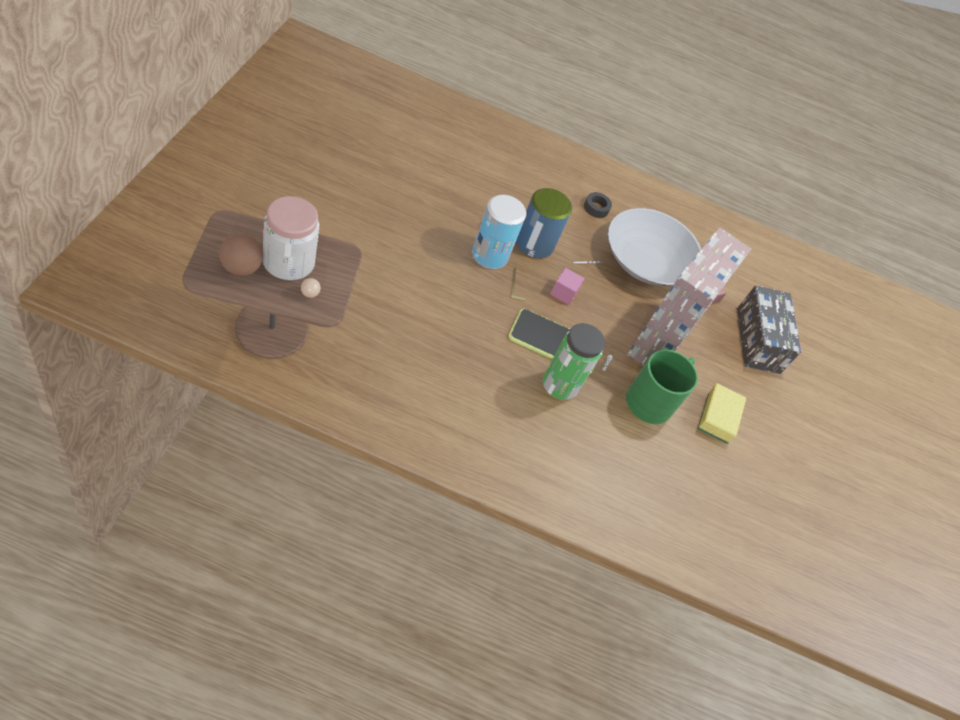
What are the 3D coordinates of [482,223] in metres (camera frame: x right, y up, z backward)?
(0.004, 0.231, -1.426)

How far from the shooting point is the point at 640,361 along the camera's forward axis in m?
1.436

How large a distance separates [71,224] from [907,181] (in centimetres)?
344.6

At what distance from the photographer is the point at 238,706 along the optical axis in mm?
1866

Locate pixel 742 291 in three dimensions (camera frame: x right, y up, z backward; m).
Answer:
(0.498, 0.130, -1.602)

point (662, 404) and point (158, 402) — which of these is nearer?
point (662, 404)

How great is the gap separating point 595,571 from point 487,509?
1120mm

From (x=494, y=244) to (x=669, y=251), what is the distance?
0.379 metres

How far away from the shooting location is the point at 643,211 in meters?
1.596

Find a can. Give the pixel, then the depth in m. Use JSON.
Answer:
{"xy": [498, 231], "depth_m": 1.403}

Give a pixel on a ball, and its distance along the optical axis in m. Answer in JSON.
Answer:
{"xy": [241, 254], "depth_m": 1.113}

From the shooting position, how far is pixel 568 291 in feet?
4.773

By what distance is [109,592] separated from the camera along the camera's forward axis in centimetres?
193.6

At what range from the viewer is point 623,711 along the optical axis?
206.1 cm

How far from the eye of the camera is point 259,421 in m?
2.268

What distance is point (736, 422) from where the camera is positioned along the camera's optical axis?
54.25 inches

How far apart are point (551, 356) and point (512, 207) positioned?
10.09 inches

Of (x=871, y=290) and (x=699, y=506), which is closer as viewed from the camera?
(x=699, y=506)
